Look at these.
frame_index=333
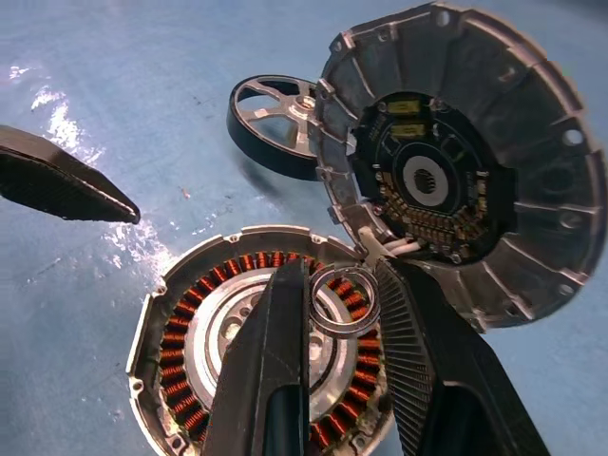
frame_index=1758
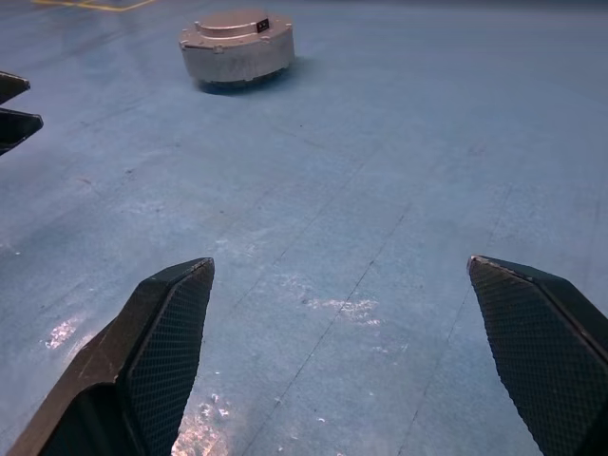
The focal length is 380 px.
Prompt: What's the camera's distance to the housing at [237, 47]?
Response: 293 mm

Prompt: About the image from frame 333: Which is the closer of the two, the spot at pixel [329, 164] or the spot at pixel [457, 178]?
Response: the spot at pixel [457, 178]

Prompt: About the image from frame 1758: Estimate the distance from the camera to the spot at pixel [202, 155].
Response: 254 mm

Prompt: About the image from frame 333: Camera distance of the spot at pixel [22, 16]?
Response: 339 mm

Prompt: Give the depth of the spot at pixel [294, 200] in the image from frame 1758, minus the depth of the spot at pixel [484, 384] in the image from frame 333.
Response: 148 mm

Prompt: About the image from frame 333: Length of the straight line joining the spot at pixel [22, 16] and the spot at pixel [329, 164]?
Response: 369 mm

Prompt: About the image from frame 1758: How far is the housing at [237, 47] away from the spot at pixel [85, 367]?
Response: 285 mm

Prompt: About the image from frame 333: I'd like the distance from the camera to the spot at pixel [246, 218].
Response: 209 mm

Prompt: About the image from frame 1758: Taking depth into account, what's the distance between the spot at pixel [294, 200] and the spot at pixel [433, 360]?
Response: 110 mm

